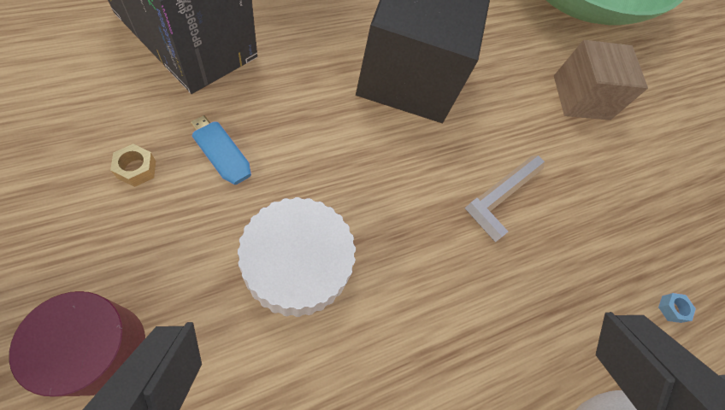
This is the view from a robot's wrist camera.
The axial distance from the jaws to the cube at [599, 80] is 149 millimetres.
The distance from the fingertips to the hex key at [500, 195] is 131 millimetres.
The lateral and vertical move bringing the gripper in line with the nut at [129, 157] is 118 millimetres to the left and 19 millimetres up.
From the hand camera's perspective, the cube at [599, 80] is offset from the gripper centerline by 51 millimetres up.
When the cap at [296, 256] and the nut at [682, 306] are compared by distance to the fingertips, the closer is the cap.
